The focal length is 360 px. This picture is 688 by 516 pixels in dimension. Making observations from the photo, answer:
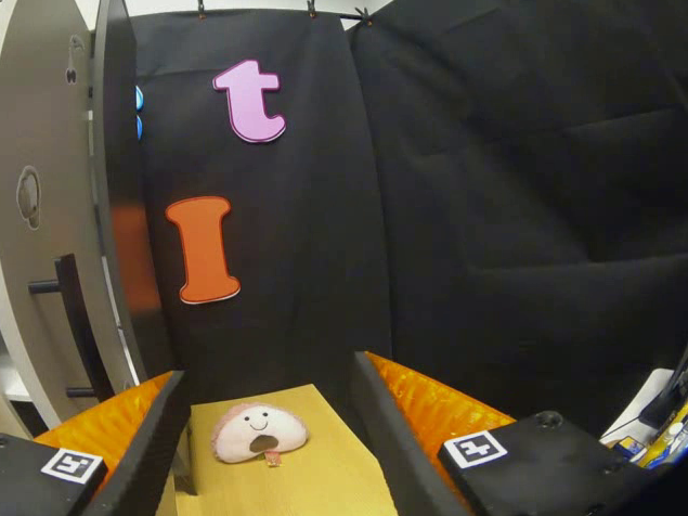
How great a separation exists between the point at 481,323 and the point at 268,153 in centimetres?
34.4

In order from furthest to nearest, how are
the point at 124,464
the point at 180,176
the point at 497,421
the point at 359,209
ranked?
the point at 359,209
the point at 180,176
the point at 497,421
the point at 124,464

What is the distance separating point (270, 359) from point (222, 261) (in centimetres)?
15.8

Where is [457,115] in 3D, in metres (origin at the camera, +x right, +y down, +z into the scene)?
(0.144, -0.182, 0.366)

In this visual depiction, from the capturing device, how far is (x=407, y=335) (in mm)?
474

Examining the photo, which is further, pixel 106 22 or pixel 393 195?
pixel 393 195

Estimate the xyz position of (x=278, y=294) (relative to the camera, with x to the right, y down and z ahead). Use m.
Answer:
(-0.078, 0.051, 0.416)

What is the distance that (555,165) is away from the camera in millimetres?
296

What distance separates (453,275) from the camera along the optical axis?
414 millimetres

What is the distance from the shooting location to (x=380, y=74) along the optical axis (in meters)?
0.424

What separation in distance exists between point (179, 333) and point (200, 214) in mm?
163

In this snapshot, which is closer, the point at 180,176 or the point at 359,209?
the point at 180,176

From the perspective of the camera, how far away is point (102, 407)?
0.087 meters

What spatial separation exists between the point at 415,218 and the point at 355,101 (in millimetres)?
197

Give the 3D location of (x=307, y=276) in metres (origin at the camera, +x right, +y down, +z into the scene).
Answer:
(-0.045, 0.027, 0.428)

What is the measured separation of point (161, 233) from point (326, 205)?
202mm

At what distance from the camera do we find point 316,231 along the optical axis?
426 mm

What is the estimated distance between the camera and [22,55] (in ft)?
0.183

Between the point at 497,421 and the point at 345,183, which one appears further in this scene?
the point at 345,183

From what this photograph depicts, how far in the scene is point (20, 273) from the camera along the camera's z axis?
6.6 cm

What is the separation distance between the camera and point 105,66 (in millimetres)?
136

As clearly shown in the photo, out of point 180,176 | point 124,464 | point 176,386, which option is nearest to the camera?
point 124,464

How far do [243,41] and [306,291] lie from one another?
379 millimetres
